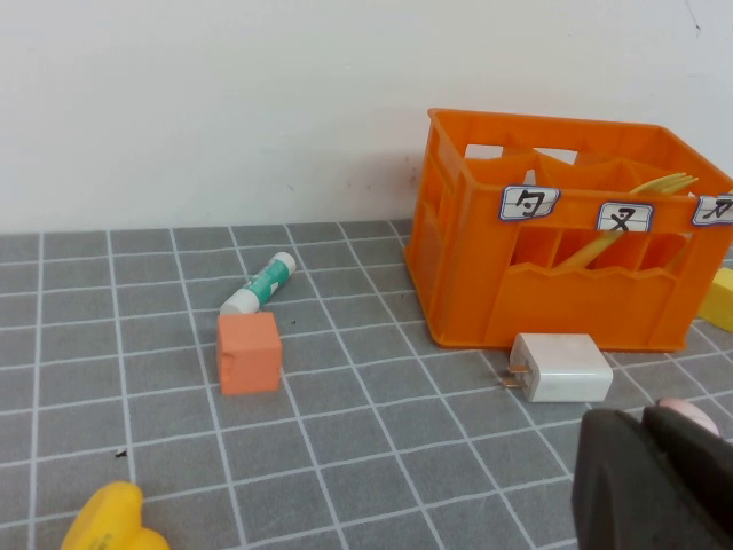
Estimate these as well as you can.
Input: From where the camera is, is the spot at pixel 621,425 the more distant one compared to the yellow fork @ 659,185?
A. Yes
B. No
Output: B
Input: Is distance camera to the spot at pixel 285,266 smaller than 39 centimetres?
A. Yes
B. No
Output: B
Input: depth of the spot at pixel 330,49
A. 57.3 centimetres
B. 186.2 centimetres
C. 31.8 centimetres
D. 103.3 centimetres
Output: A
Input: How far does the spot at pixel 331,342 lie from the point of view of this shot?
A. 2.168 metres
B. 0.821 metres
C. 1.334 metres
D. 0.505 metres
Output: D
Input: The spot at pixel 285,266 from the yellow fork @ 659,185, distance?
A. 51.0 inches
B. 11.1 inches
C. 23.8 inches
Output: B
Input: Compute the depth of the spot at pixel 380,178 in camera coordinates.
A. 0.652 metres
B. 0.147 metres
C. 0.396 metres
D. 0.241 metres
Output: A
